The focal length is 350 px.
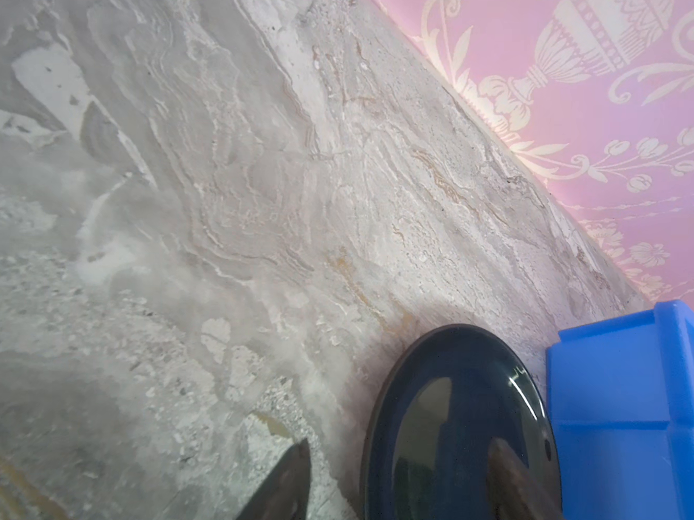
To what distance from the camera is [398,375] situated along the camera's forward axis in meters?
0.172

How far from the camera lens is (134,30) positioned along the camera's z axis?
0.178m

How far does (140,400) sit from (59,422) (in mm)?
21

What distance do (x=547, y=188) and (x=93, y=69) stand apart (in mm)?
409

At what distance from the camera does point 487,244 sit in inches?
10.63

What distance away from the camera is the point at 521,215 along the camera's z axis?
309 millimetres

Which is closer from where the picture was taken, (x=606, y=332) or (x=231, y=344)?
(x=231, y=344)

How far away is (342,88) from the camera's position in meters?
0.237

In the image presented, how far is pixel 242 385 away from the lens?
0.511 feet

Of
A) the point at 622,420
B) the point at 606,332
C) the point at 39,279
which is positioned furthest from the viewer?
the point at 606,332

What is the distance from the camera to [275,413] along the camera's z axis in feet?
0.521

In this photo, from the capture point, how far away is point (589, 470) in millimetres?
200

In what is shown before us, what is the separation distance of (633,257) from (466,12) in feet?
1.181

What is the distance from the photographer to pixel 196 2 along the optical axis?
0.654 feet

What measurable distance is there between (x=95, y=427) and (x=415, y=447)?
13.0 centimetres

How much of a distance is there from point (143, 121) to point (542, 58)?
0.308 meters

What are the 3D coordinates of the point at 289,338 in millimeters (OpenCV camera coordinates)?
(-25, 34, 171)

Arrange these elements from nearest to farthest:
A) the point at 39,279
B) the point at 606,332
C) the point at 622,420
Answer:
1. the point at 39,279
2. the point at 622,420
3. the point at 606,332

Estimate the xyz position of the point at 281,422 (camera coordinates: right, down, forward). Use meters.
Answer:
(-0.027, 0.066, 0.159)

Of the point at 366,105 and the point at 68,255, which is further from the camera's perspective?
the point at 366,105

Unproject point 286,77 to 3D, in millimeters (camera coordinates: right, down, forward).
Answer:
(-34, -101, 216)

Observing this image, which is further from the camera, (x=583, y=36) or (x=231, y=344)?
(x=583, y=36)

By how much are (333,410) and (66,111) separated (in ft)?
0.521
